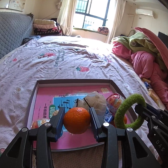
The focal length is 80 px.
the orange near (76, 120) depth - 0.090 m
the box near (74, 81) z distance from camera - 0.295 m
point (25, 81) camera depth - 0.257 m
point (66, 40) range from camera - 1.002 m
